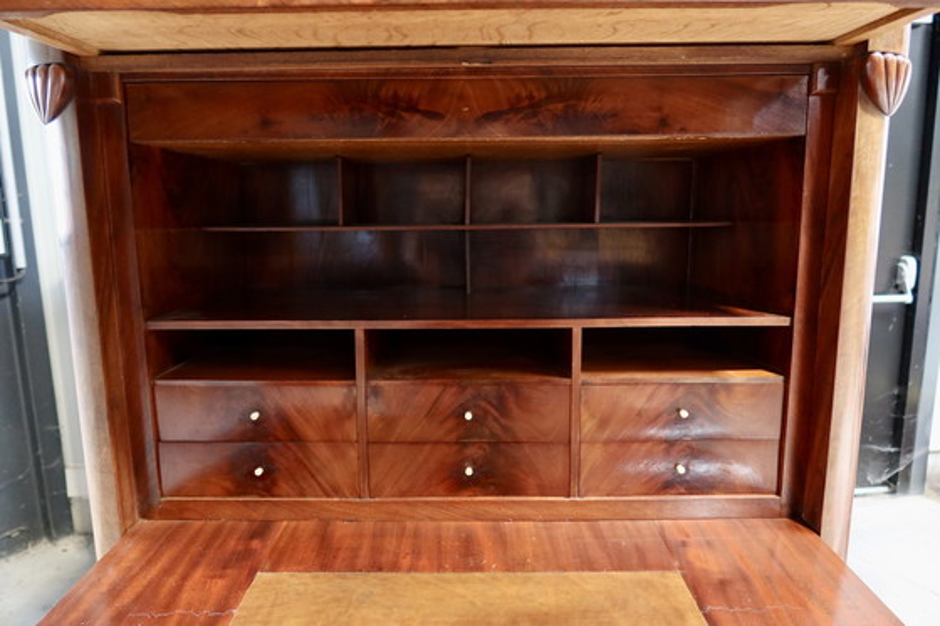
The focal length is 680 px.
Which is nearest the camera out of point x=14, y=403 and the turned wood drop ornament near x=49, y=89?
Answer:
The turned wood drop ornament near x=49, y=89.
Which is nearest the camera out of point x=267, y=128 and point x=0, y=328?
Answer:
Point x=267, y=128.
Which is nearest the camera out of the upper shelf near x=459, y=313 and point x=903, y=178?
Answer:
The upper shelf near x=459, y=313.
